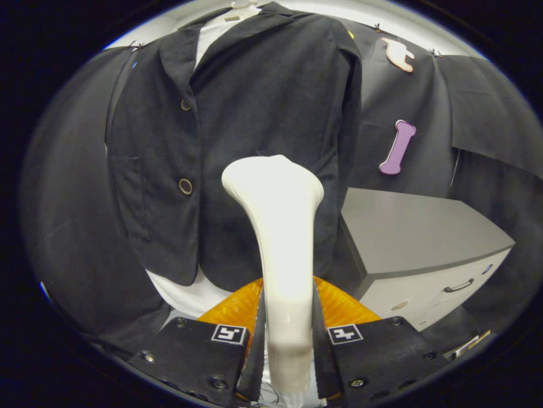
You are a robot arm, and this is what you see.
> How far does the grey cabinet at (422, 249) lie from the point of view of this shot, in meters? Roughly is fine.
approximately 0.18 m
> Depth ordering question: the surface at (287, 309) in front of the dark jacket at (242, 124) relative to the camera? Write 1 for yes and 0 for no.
1
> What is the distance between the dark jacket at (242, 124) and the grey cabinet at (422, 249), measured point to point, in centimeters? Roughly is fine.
approximately 30 cm
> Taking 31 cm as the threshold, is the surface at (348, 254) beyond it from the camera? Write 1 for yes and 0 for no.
0
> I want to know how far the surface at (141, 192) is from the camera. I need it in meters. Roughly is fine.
approximately 0.21 m
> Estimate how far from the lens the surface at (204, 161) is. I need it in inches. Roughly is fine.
approximately 8 in
